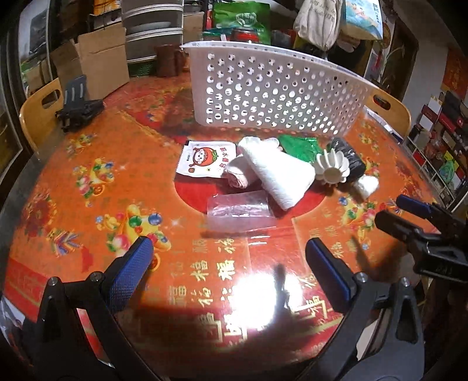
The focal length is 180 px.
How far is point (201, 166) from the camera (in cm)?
19.1
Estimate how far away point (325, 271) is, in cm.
7.8
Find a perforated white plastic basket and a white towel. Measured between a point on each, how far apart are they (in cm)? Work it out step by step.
Perforated white plastic basket: pixel (244, 85), depth ≈ 19.2 cm
White towel: pixel (286, 176), depth ≈ 15.5 cm
Difference across the image ≈ 11.6 cm
Depth difference = 19.2 - 15.5 = 3.7 cm
Total distance = √(difference across the image² + depth difference²) = √(11.6² + 3.7²) = 12.2 cm
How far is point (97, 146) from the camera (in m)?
0.22
